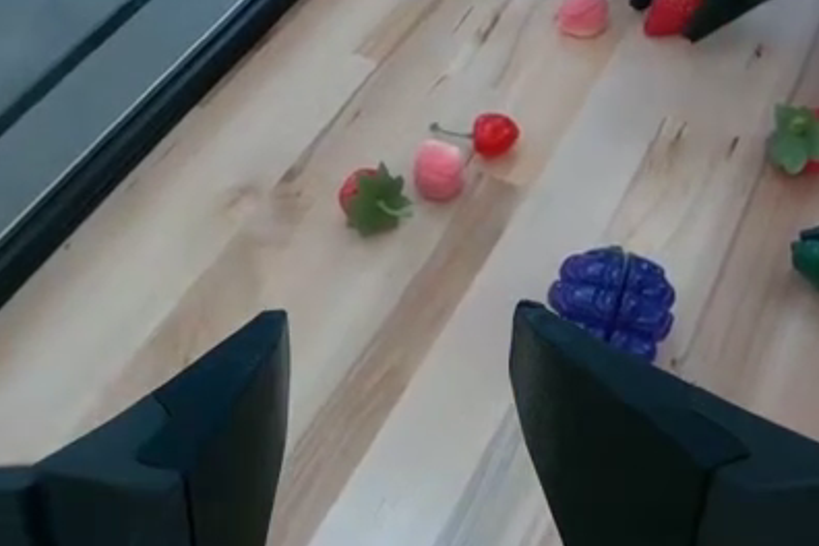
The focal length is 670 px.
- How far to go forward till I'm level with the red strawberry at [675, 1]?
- 31.5 centimetres.
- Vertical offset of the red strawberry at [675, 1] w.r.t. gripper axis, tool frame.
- It's 4.3 centimetres up.
